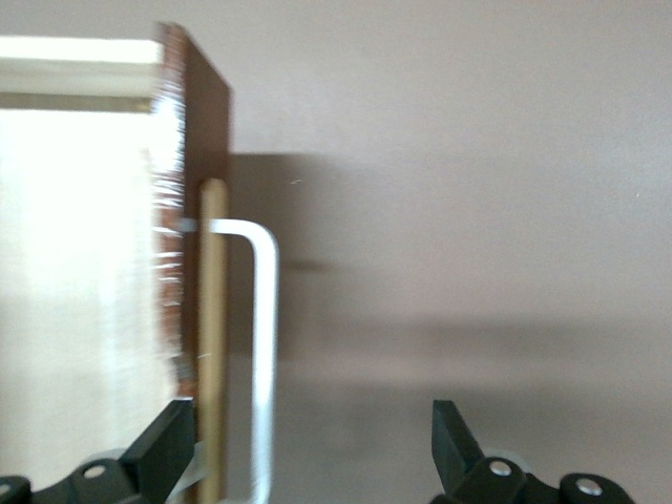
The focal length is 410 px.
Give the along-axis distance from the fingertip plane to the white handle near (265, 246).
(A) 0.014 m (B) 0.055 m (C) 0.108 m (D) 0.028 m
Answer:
B
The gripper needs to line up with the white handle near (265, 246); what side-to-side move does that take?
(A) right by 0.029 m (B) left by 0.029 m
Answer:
B
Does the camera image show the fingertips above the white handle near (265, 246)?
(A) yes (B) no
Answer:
B
